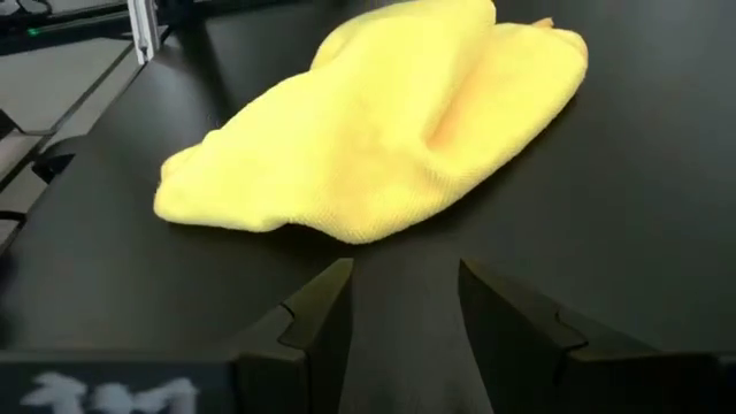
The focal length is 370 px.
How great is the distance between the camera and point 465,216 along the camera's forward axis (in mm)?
198

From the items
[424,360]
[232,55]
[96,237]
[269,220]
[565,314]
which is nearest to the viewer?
[565,314]

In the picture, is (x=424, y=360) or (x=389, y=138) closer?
(x=424, y=360)

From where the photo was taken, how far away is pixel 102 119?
0.322 m

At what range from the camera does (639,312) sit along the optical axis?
0.497 ft

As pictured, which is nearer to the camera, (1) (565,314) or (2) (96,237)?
(1) (565,314)

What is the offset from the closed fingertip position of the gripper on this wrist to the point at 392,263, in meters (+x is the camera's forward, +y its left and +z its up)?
(0.076, -0.001, -0.009)

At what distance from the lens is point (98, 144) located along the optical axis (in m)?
0.297

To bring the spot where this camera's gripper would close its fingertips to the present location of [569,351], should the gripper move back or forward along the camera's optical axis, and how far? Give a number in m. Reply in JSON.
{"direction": "back", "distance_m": 0.052}

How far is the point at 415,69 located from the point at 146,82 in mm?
291

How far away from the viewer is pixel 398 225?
0.188 m

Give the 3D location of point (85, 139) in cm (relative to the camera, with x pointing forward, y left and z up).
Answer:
(30.5, 23.5, 5.7)

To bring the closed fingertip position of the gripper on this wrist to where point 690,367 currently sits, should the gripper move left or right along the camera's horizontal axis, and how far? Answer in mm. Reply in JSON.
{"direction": "right", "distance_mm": 22}

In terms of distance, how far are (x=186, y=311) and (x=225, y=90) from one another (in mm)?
214

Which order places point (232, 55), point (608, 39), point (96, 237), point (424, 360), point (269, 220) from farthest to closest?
point (232, 55) → point (608, 39) → point (96, 237) → point (269, 220) → point (424, 360)

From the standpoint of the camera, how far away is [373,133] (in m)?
0.197

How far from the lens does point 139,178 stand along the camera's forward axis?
26.1cm

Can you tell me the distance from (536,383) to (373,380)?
0.317 ft

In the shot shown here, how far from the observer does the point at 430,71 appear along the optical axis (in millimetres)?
207

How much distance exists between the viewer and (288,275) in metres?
0.190

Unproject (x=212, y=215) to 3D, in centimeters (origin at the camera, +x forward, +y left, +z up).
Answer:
(20.2, 8.6, -0.4)

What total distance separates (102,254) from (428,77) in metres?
0.214

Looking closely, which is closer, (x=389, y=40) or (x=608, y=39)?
(x=389, y=40)

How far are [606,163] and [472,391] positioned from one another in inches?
5.86

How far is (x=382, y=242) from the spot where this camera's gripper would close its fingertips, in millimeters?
86

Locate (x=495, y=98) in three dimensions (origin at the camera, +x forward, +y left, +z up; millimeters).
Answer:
(226, -76, 67)

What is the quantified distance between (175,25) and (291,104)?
0.355 metres
